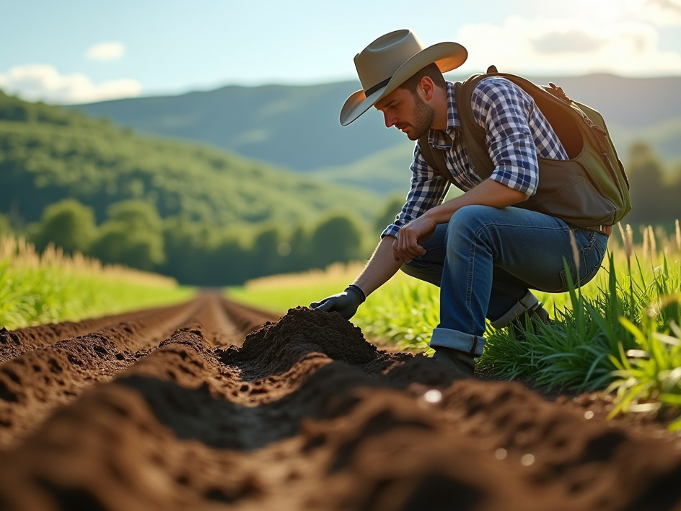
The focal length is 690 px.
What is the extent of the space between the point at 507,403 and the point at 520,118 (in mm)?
1970

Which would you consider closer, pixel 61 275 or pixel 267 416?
pixel 267 416

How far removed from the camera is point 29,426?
8.94 ft

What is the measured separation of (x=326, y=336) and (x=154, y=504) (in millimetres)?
3090

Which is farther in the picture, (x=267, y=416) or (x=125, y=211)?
(x=125, y=211)

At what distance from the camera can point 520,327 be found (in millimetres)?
4465

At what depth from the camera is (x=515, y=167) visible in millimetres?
3875

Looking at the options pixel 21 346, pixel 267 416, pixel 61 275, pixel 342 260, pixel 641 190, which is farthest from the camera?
pixel 342 260

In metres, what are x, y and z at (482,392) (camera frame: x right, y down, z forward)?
(0.58, 0.56, 2.81)

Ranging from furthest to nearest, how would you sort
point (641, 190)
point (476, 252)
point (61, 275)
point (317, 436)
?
1. point (641, 190)
2. point (61, 275)
3. point (476, 252)
4. point (317, 436)

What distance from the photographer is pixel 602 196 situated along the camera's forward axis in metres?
4.24

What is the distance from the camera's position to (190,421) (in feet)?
8.81

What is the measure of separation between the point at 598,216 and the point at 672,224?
4890cm

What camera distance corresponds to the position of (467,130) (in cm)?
420

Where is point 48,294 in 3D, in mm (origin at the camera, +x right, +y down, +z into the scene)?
(-4394, 580, 10322)

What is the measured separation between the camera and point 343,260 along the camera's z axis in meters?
73.0

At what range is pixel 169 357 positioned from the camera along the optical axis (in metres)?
3.69

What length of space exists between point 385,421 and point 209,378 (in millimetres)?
1993

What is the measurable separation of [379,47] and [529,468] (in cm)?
323

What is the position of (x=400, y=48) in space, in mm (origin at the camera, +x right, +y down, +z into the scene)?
(385, -1339, 4435)

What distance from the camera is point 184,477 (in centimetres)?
196

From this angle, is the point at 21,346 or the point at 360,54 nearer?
the point at 360,54

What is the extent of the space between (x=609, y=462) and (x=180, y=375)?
2.08 m
